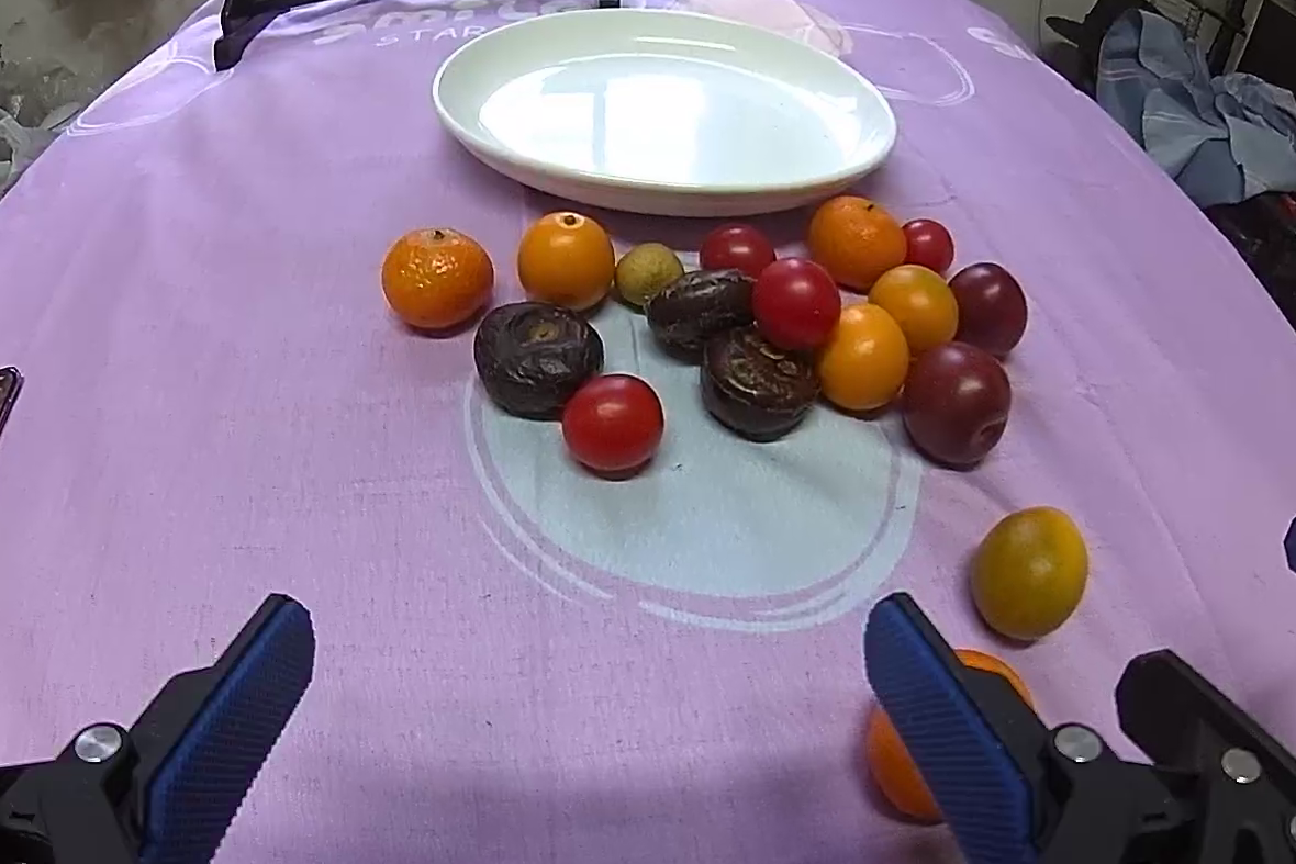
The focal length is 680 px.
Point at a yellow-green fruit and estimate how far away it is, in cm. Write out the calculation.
Pixel: (649, 268)
Edges: (617, 293), (671, 250)
Size in pixels = sqrt((671 - 617)**2 + (293 - 250)**2) = 69 px
True size ~ 2.7 cm
Distance from the camera = focal length * true size / size in pixels = 680 * 2.7 / 69 = 26.6 cm
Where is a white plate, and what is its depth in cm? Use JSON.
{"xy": [625, 110], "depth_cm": 36.7}
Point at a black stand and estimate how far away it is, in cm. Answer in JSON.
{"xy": [258, 1], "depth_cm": 50.1}
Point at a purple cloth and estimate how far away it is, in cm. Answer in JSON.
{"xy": [563, 843], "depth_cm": 14.4}
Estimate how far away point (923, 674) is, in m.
0.086
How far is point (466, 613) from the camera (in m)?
0.186
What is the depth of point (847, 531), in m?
0.201
